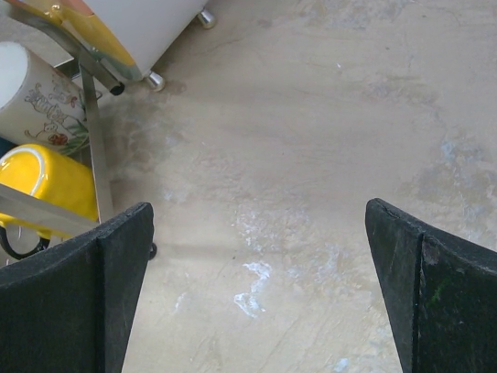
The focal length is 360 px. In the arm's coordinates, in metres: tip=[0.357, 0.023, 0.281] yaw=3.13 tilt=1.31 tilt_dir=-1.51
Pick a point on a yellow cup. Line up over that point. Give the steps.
Yellow cup: pixel (32, 169)
Spot straight below the gripper: (318, 278)
Gap right in the image ≈ -0.265 m
Gap up in the image ≈ 0.095 m
Image right, in the arm's axes = (cos(yaw), sin(yaw)) = (cos(3.13), sin(3.13)) = (-1.000, 0.012)
Image up, in the arm's axes = (-sin(yaw), cos(yaw)) = (-0.012, -1.000)
Move = gap right × image right + gap up × image up = -0.265 × (-1.000, 0.012) + 0.095 × (-0.012, -1.000) = (0.264, -0.098) m
New position = tip + move = (0.357, 0.023) + (0.264, -0.098) = (0.621, -0.075) m
Distance to move = √(0.264² + (-0.098)²) = 0.282 m
Lined up before moving (within 0.02 m)? 0.282 ≥ 0.02, so no
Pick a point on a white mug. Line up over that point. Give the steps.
White mug: pixel (16, 98)
Spot straight below the gripper: (318, 278)
Gap right in the image ≈ -0.284 m
Gap up in the image ≈ 0.167 m
Image right, in the arm's axes = (cos(yaw), sin(yaw)) = (cos(3.13), sin(3.13)) = (-1.000, 0.012)
Image up, in the arm's axes = (-sin(yaw), cos(yaw)) = (-0.012, -1.000)
Move = gap right × image right + gap up × image up = -0.284 × (-1.000, 0.012) + 0.167 × (-0.012, -1.000) = (0.282, -0.170) m
New position = tip + move = (0.357, 0.023) + (0.282, -0.170) = (0.639, -0.147) m
Distance to move = √(0.282² + (-0.170)²) = 0.329 m
Lined up before moving (within 0.02 m)? 0.329 ≥ 0.02, so no
